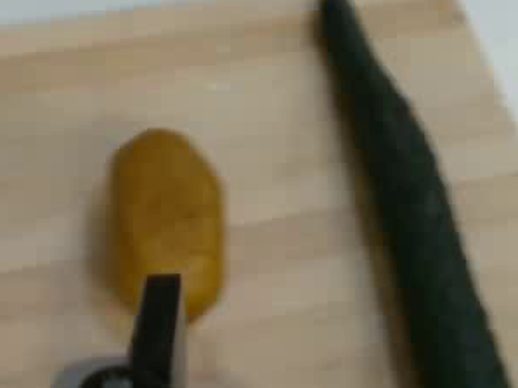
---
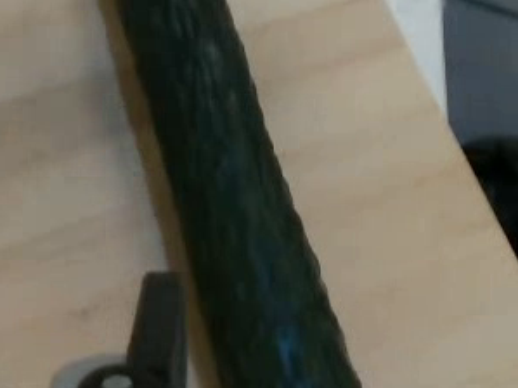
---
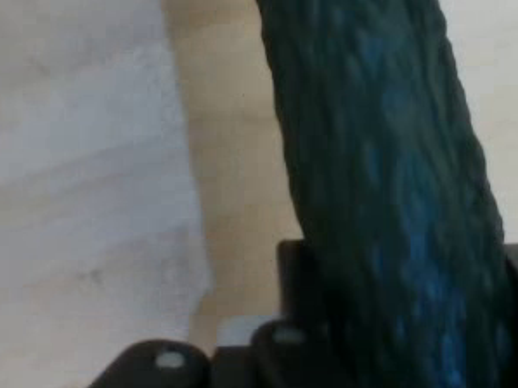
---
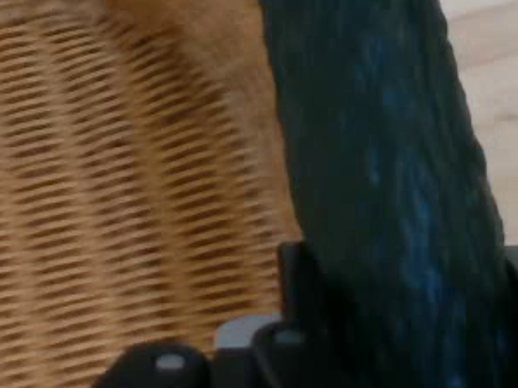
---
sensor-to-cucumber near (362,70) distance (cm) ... 16.3
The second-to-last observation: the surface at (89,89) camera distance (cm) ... 26.4
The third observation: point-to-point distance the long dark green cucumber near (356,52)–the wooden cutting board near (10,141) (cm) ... 12.1
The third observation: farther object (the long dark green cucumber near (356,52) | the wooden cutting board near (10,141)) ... wooden cutting board
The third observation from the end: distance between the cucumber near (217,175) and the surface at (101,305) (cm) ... 5.8
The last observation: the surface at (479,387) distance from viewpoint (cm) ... 15.6
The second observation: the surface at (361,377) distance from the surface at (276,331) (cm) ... 4.9
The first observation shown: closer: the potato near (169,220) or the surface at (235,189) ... potato near (169,220)
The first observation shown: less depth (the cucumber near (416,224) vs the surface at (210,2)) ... cucumber near (416,224)
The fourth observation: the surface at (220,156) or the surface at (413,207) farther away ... surface at (220,156)
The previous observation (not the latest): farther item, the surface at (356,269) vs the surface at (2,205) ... surface at (2,205)
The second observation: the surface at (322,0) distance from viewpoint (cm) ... 38.1
